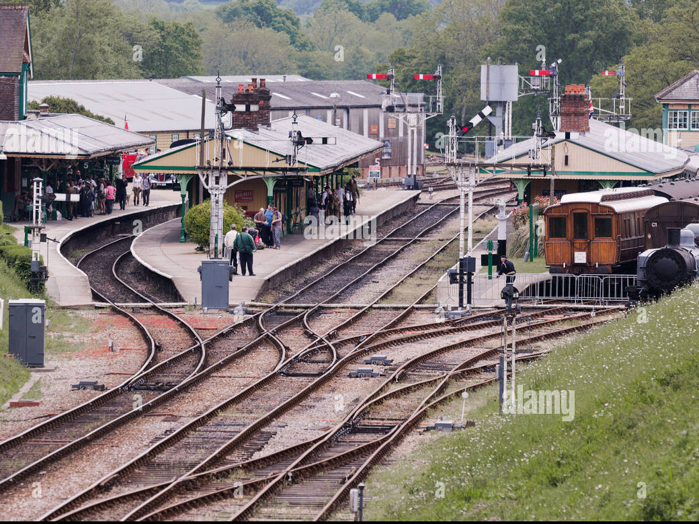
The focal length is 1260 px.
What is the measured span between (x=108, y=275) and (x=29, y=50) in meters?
17.1

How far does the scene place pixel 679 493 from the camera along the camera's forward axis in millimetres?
12058

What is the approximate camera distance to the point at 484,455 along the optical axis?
1613 cm

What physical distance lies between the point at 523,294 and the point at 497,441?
16.9 meters

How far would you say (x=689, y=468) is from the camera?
41.2 feet

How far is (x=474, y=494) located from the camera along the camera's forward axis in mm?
14734

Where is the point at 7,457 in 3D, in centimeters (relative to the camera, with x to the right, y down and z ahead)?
(-471, 270, 1741)

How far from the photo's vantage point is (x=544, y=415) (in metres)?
17.1

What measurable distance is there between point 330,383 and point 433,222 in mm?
31487

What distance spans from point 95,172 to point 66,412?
3621 centimetres

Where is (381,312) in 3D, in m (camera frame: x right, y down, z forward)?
(0.80, 1.27, 31.70)

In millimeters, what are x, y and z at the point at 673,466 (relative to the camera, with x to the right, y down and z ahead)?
(3260, 2062, 12770)

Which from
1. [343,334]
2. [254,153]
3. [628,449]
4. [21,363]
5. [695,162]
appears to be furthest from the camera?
[695,162]

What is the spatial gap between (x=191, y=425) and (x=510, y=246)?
22.6 meters

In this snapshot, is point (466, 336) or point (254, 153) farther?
point (254, 153)

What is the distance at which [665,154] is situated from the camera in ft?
159

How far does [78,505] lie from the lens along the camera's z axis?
15.0 metres

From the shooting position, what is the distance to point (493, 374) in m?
24.1

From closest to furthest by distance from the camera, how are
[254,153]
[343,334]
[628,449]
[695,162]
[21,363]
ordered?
[628,449] < [21,363] < [343,334] < [254,153] < [695,162]

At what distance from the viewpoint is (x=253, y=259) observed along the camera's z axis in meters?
36.6

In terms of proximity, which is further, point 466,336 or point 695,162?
point 695,162

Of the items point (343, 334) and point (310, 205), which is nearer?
point (343, 334)

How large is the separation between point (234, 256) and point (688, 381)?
2120cm
